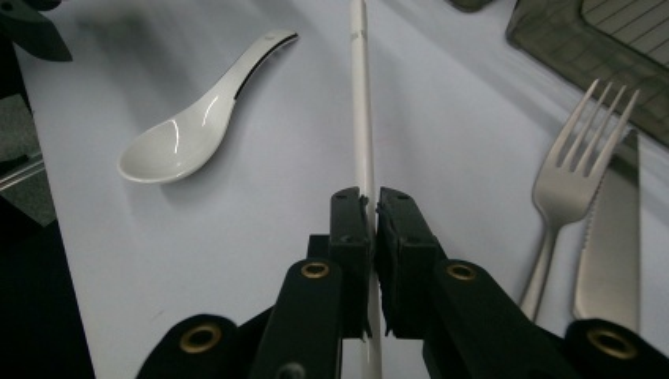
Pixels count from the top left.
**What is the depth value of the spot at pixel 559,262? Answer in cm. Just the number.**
14.0

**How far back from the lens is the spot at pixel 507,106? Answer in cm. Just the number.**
17.8

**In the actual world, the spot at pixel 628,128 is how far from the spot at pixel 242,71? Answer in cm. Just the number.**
19.7

